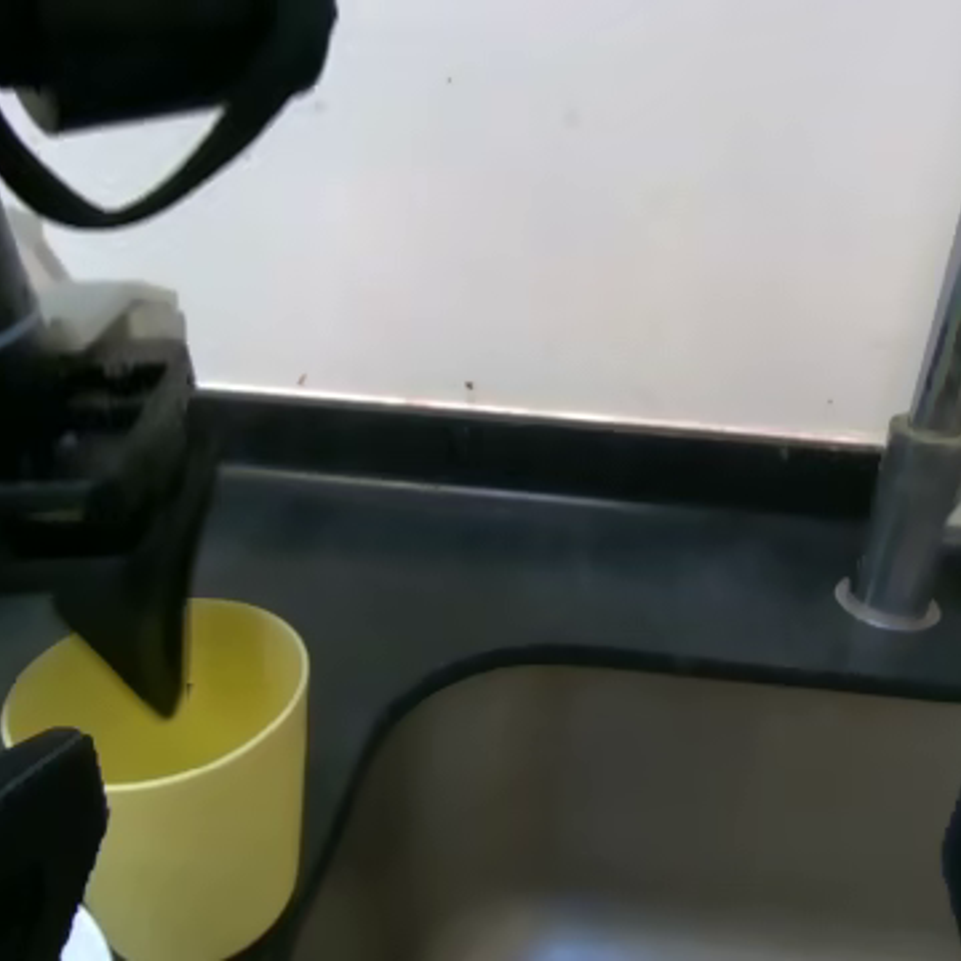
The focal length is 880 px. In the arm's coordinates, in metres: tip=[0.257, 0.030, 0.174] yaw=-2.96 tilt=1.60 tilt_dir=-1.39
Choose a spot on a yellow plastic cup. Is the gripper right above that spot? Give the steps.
Yellow plastic cup: pixel (193, 876)
Where the gripper would land: below the picture
Error right in the picture ~ -0.082 m
Error up in the picture ~ 0.073 m
Picture right, in the arm's axes = (cos(yaw), sin(yaw)) = (cos(-2.96), sin(-2.96)) = (-0.984, -0.181)
Picture up, in the arm's axes = (-sin(yaw), cos(yaw)) = (0.181, -0.984)
Move = error right * picture right + error up * picture up = -0.082 * (-0.984, -0.181) + 0.073 * (0.181, -0.984) = (0.094, -0.057) m
Target = tip + move = (0.257, 0.030) + (0.094, -0.057) = (0.351, -0.027) m
Length of the move = sqrt(0.094**2 + (-0.057)**2) = 0.110 m
Lined up (within 0.02 m)? 0.110 >= 0.02, so no
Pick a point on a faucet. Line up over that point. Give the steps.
Faucet: pixel (940, 511)
Where the gripper would land: below the picture
Error right in the picture ~ 0.172 m
Error up in the picture ~ 0.257 m
Picture right, in the arm's axes = (cos(yaw), sin(yaw)) = (cos(-2.96), sin(-2.96)) = (-0.984, -0.181)
Picture up, in the arm's axes = (-sin(yaw), cos(yaw)) = (0.181, -0.984)
Move = error right * picture right + error up * picture up = 0.172 * (-0.984, -0.181) + 0.257 * (0.181, -0.984) = (-0.123, -0.284) m
Target = tip + move = (0.257, 0.030) + (-0.123, -0.284) = (0.134, -0.254) m
Length of the move = sqrt((-0.123)**2 + (-0.284)**2) = 0.309 m
Lined up to begin with (within 0.02 m)? 0.309 >= 0.02, so no
